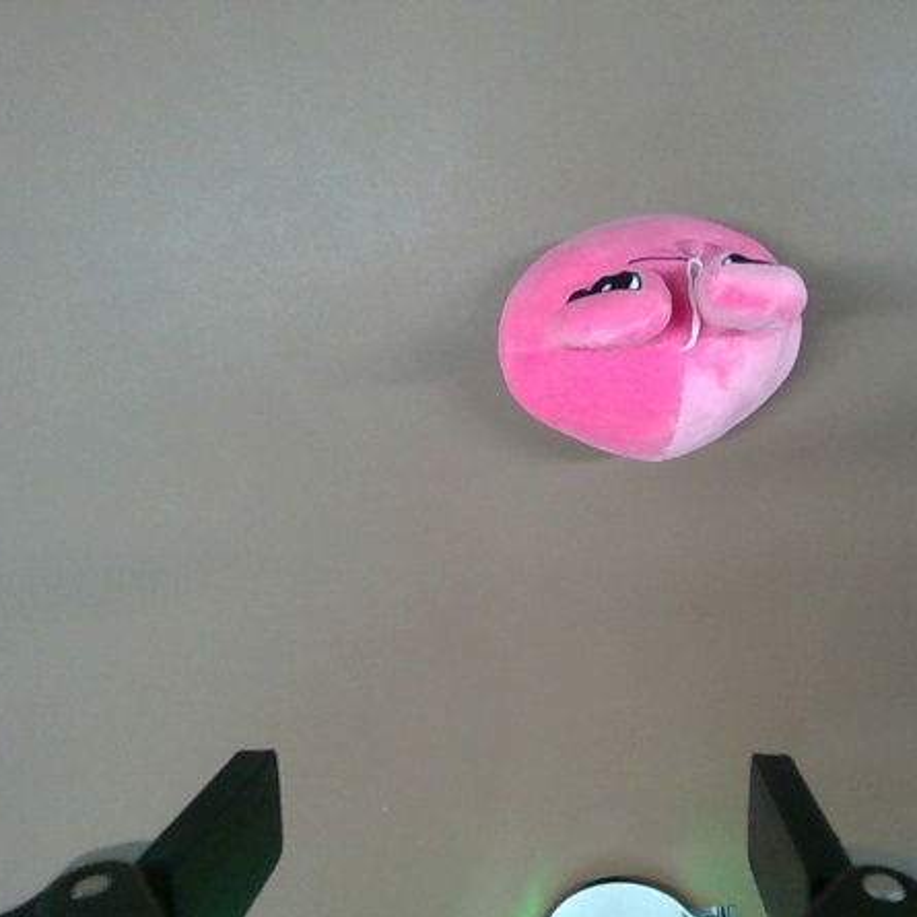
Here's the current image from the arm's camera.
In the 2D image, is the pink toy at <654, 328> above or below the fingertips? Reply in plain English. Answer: The pink toy at <654, 328> appears above the fingertips in the 2D image.
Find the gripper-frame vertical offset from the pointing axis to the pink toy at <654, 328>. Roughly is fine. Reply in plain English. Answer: The up/down offset of the pink toy at <654, 328> from the tool axis, in the gripper's own frame, is 13 centimeters up.
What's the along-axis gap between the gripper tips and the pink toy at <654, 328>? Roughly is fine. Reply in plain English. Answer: The forward distance from the fingertips along the tool axis to the pink toy at <654, 328> is 25 centimeters.
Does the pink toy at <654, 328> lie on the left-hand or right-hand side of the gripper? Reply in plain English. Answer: For alignment with the pink toy at <654, 328>, the direction of travel is right.
